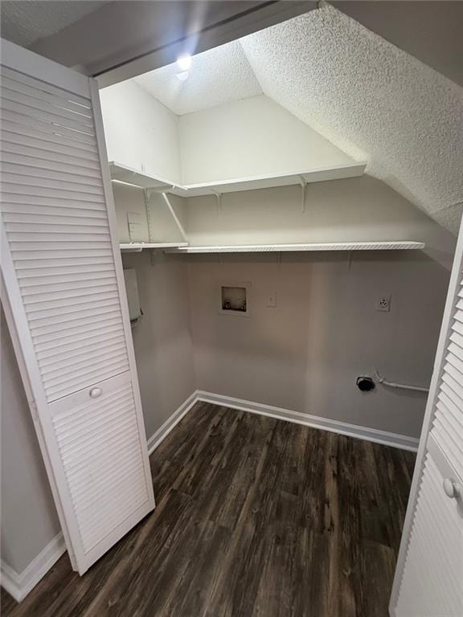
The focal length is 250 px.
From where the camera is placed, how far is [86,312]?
1.10m

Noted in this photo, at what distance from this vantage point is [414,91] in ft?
2.40

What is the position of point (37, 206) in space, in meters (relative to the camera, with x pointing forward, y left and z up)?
(0.92, 0.72, 0.38)

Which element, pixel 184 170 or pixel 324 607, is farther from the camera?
pixel 184 170

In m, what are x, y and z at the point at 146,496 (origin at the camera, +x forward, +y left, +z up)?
(1.53, 0.52, -1.17)

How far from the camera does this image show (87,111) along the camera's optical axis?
1.01 meters

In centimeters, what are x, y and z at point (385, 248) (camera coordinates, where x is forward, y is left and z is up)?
(154, -96, 37)

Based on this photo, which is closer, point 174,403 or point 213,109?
point 213,109

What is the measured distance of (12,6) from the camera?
0.77m

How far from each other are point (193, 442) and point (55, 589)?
1103 millimetres

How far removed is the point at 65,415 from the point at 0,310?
0.53 m

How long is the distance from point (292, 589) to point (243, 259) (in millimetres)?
2062

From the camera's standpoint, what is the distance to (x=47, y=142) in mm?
917

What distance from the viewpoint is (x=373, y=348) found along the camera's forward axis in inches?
76.7

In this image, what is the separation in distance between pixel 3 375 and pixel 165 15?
1481mm

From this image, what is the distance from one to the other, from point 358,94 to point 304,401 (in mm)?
2164

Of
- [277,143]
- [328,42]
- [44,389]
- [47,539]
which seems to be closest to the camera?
[328,42]

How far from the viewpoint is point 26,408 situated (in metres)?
1.17

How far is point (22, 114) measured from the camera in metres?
0.85

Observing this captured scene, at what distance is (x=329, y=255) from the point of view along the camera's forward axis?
190 centimetres

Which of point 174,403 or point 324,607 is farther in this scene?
point 174,403

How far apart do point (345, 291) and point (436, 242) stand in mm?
635

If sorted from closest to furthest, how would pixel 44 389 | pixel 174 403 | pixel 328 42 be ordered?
pixel 328 42, pixel 44 389, pixel 174 403
